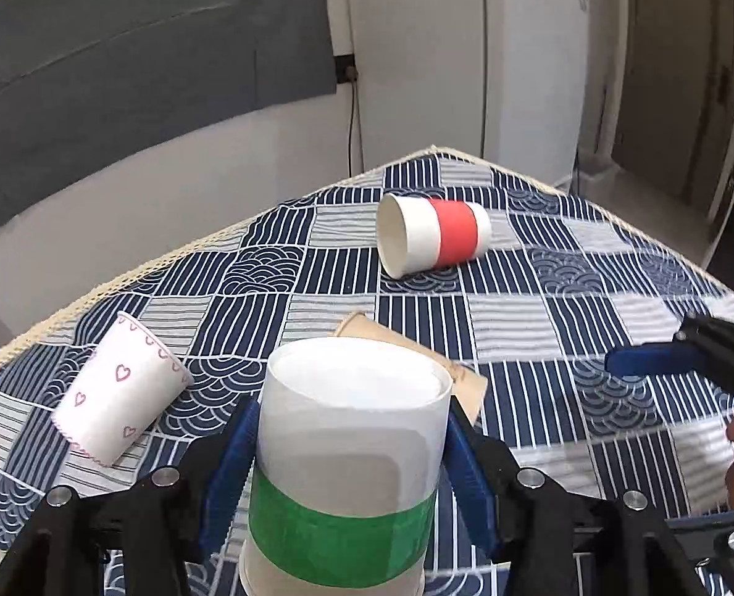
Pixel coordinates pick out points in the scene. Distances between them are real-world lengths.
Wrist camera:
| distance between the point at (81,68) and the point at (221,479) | 92.4 cm |
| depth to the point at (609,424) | 21.6 cm |
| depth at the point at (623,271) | 34.5 cm |
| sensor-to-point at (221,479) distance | 7.4 cm |
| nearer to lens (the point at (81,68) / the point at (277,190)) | The point at (81,68) |
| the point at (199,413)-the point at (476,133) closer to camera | The point at (199,413) |
